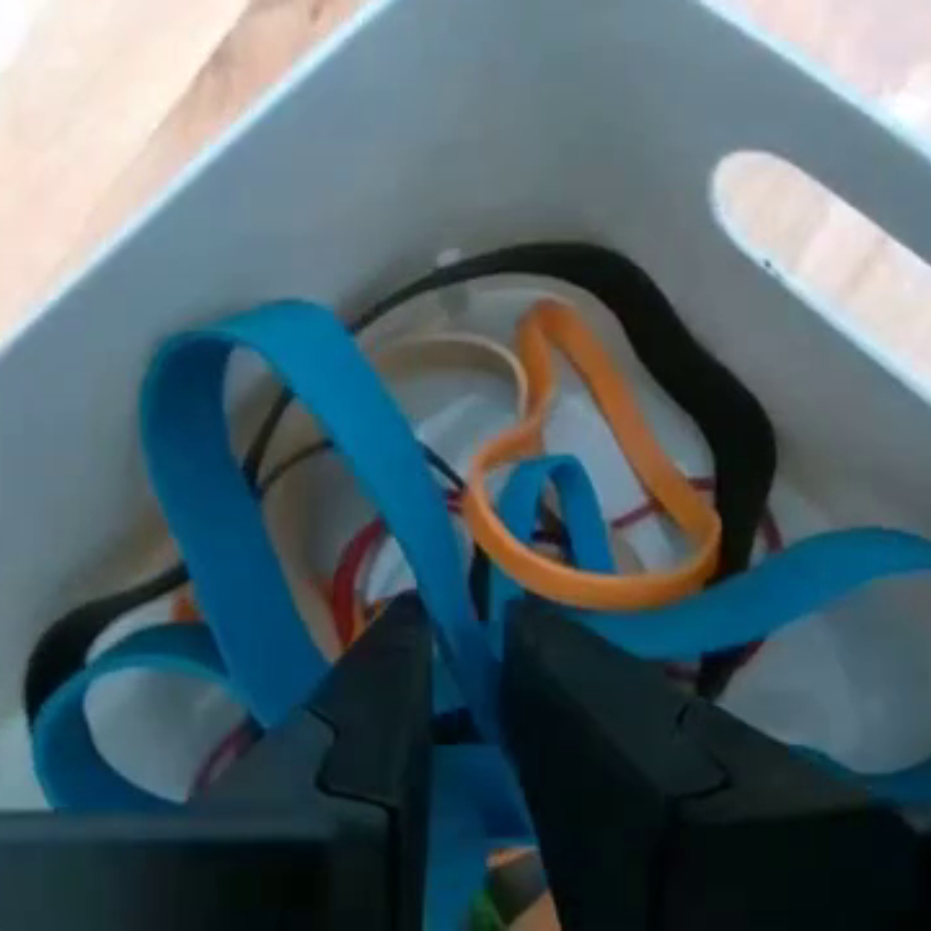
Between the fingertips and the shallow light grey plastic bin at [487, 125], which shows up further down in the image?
The fingertips.
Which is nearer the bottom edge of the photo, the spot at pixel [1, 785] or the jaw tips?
The spot at pixel [1, 785].
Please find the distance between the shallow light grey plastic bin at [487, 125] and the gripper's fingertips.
7.3 cm.
